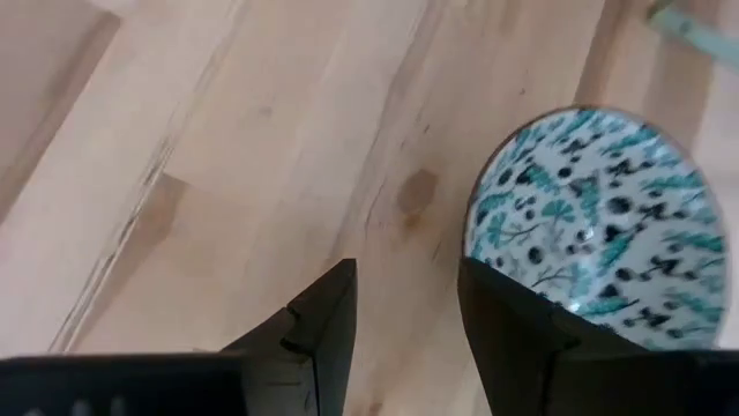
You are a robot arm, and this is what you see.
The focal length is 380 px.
distance from fingertips to the top patterned bowl at pixel (x=594, y=217): 0.121 m.
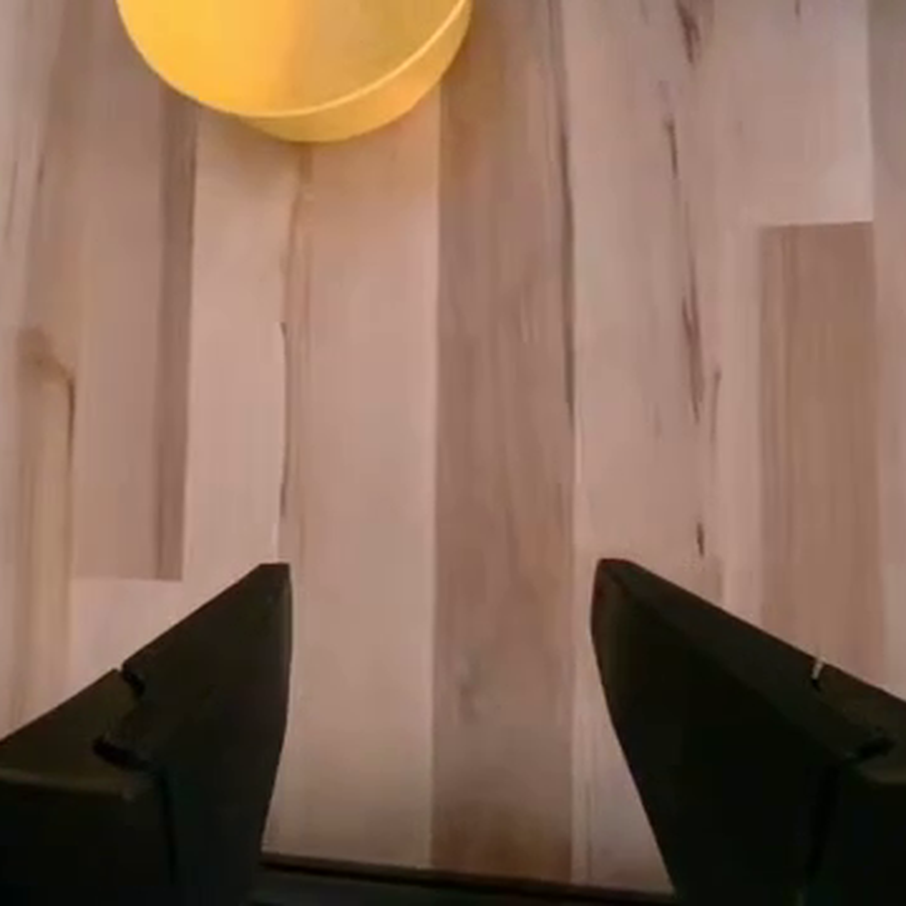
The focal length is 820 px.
distance from fingertips to the yellow bowl at pixel (x=318, y=66): 0.234 m.
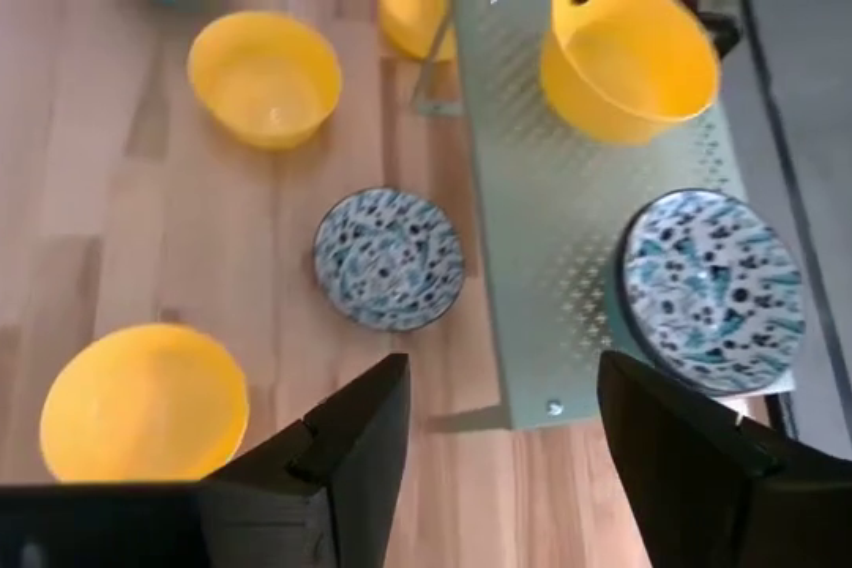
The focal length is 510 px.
distance from fingertips to the patterned bowl at pixel (x=387, y=254): 0.352 m.
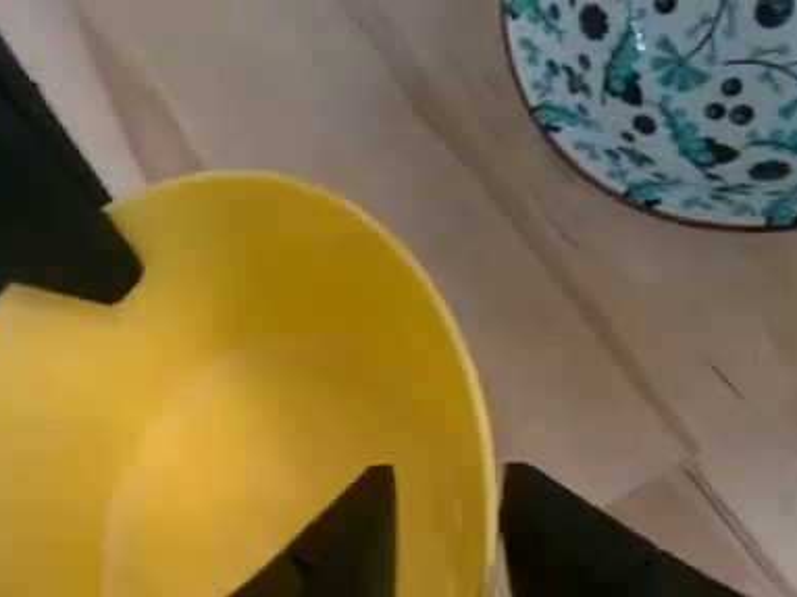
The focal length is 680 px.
distance from fingertips to the top patterned bowl at pixel (x=750, y=113): 0.143 m.
